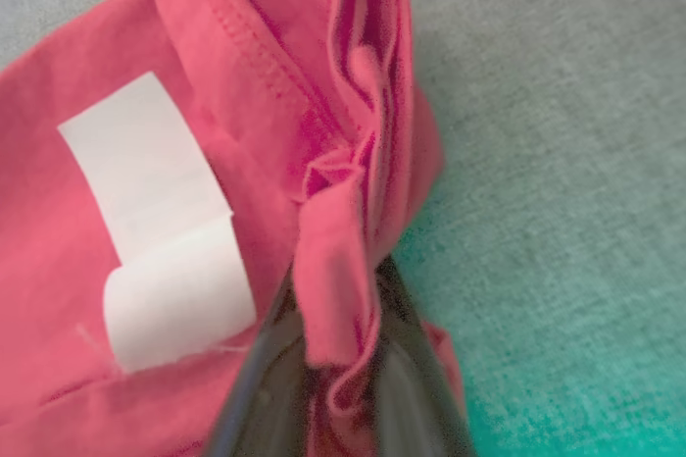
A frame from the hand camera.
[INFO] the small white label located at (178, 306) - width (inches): 1
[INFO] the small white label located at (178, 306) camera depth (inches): 4
